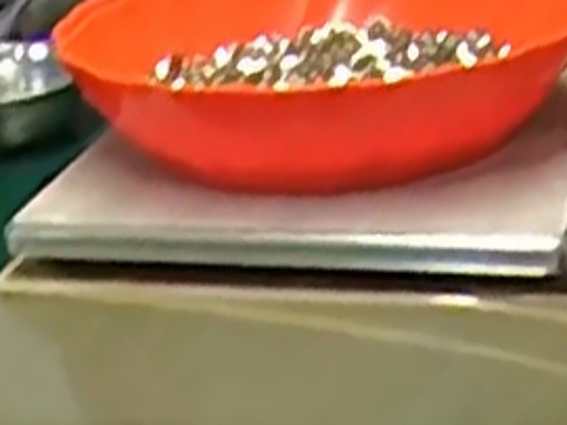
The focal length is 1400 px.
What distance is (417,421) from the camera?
0.50 m

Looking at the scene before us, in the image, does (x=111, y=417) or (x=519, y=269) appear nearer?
(x=519, y=269)

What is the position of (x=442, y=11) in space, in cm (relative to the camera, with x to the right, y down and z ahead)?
(7.2, -9.1, 64.3)

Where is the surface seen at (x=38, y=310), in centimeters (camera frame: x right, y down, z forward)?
(-9.1, 3.7, 52.0)

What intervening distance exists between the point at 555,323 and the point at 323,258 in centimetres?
8.1

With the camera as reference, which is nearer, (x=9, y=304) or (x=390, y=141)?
(x=390, y=141)

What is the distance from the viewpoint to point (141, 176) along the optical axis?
0.56m

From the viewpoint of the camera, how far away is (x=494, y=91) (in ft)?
1.56

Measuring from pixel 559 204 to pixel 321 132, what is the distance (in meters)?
0.09

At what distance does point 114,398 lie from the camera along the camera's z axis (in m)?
0.52

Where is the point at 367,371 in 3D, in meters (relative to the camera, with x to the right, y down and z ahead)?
(0.030, 0.056, 0.494)

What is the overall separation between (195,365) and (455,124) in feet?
0.42

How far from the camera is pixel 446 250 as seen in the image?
1.541 feet

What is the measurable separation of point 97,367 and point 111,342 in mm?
13

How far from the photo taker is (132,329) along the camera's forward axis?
0.51m

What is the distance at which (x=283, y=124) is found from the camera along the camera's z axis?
47.7cm

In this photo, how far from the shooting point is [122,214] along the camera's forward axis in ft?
1.67

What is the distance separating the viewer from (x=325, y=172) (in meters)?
0.49

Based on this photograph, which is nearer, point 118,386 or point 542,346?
point 542,346

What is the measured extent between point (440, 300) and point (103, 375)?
0.433ft

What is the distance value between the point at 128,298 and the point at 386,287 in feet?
0.31
